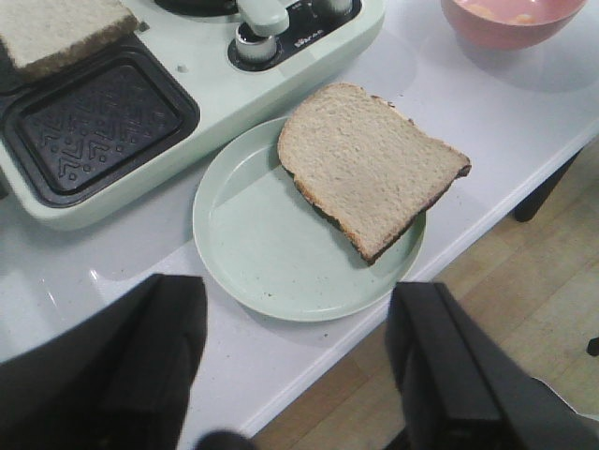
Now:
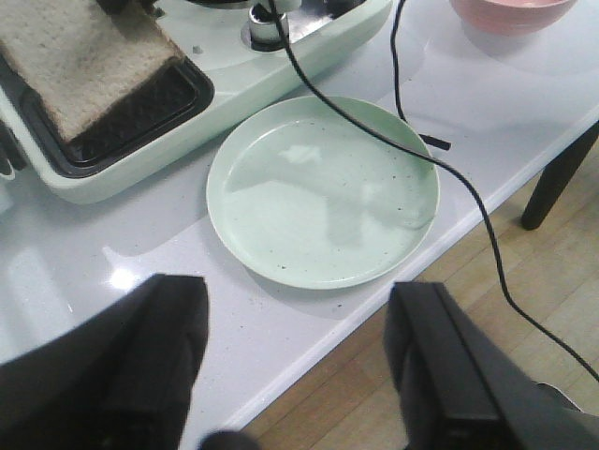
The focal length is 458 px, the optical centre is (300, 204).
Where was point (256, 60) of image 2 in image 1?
[244, 80]
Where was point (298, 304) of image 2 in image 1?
[284, 333]
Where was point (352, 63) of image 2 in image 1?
[342, 76]
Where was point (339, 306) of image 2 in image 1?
[325, 335]
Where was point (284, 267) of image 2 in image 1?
[270, 295]
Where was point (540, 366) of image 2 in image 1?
[529, 357]
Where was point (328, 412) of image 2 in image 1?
[321, 402]
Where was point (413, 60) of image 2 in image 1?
[404, 73]
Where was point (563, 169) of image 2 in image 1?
hidden
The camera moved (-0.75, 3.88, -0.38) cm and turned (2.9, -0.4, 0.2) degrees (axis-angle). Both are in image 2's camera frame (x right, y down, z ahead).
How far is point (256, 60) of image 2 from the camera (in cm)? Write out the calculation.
In image 1: (244, 80)
Lens distortion: small
Without the rotation = (244, 80) rotated by (-2.9, 0.4, -0.2) degrees = (248, 105)
Shift in y = 105 − 60 = 45 px
Pixels from centre = 105 − 204 = -99 px
Depth = (focal length × move down − pixels from centre × move ahead) ÷ shift = (458 × 3.88 − (-99) × (-0.38)) ÷ 45 = (1777.04 − 37.62) ÷ 45 = 1739.42 ÷ 45 = 38.7 cm
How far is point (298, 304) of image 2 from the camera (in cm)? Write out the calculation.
In image 1: (284, 333)
Lens distortion: small
Without the rotation = (284, 333) rotated by (-2.9, 0.4, -0.2) degrees = (287, 358)
Shift in y = 358 − 304 = 54 px
Pixels from centre = 358 − 204 = 154 px
Depth = (focal length × move down − pixels from centre × move ahead) ÷ shift = (458 × 3.88 − 154 × (-0.38)) ÷ 54 = (1777.04 − (-58.52)) ÷ 54 = 1835.56 ÷ 54 = 34.0 cm
